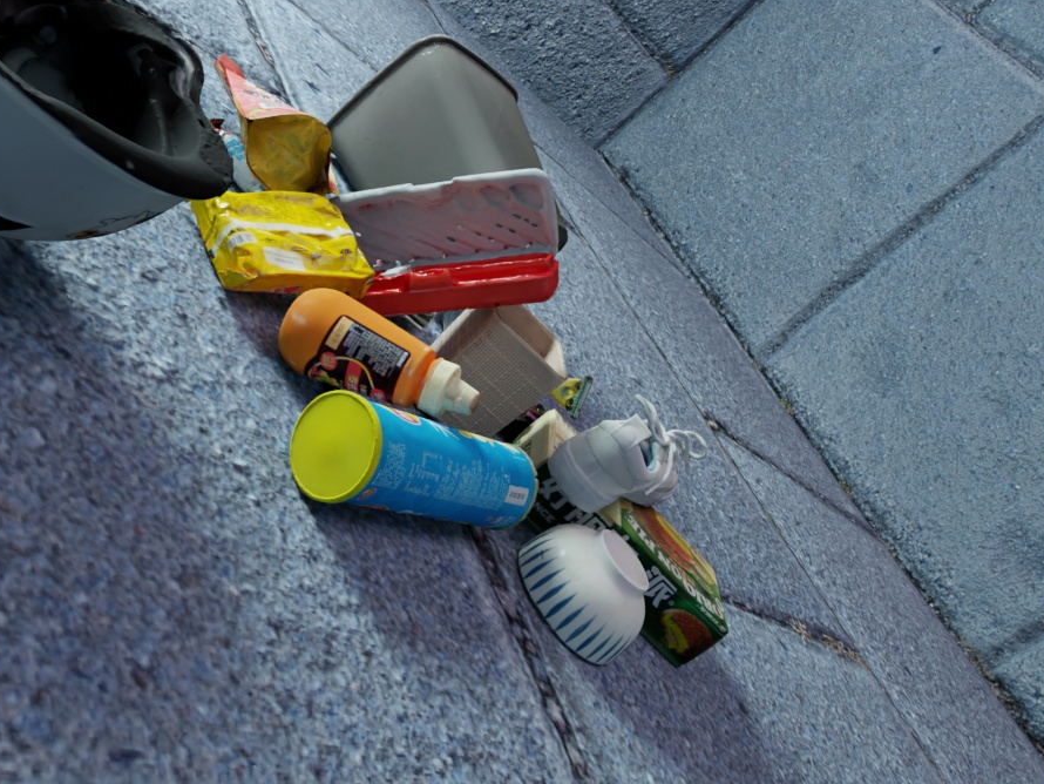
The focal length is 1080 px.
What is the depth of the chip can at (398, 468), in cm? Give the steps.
Edges: (289, 443), (536, 480)
Real span across the view ~ 17.6 cm
Span in pixels = sqrt((536 - 289)**2 + (480 - 443)**2) = 250 px
Distance = focal length * real span / span in pixels = 1080 * 17.6 / 250 = 76.0 cm
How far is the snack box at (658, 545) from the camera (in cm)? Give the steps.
Edges: (515, 437), (718, 641)
Real span across the view ~ 26.5 cm
Span in pixels = sqrt((718 - 515)**2 + (641 - 437)**2) = 288 px
Distance = focal length * real span / span in pixels = 1080 * 26.5 / 288 = 99.4 cm
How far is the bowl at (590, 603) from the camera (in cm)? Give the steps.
Edges: (549, 528), (629, 645)
Real span across the view ~ 11.4 cm
Span in pixels = sqrt((629 - 549)**2 + (645 - 528)**2) = 142 px
Distance = focal length * real span / span in pixels = 1080 * 11.4 / 142 = 86.7 cm
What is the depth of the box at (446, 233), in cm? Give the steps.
Edges: (361, 250), (560, 227)
Real span across the view ~ 16.6 cm
Span in pixels = sqrt((560 - 361)**2 + (250 - 227)**2) = 200 px
Distance = focal length * real span / span in pixels = 1080 * 16.6 / 200 = 89.6 cm
